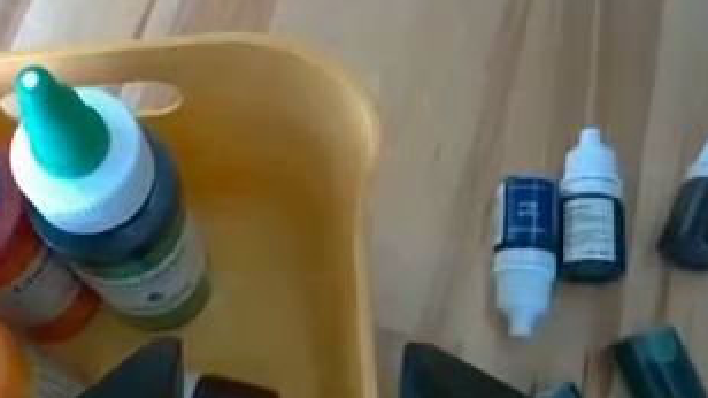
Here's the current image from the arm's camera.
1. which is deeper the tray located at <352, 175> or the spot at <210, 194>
spot at <210, 194>
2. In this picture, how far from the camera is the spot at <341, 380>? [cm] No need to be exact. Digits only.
22
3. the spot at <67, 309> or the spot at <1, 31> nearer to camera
spot at <67, 309>
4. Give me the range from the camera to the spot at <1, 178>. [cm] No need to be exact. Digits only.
16
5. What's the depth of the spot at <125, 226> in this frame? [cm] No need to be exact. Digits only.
16
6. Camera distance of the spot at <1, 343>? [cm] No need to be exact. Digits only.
15
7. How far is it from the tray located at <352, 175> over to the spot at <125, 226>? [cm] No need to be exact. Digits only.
6
